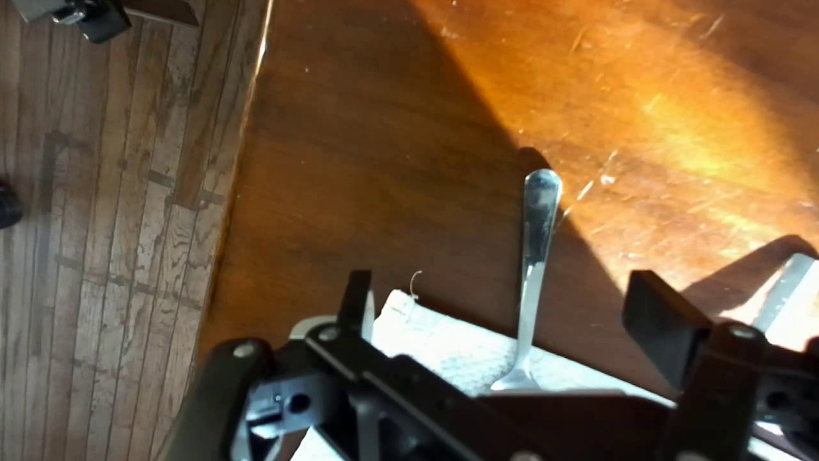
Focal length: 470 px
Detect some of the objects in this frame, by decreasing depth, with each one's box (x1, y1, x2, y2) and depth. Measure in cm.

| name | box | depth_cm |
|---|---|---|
| black plastic object | [0, 182, 23, 229] | 104.8 |
| white cloth | [292, 290, 671, 461] | 20.5 |
| silver metal spoon | [491, 169, 562, 391] | 18.1 |

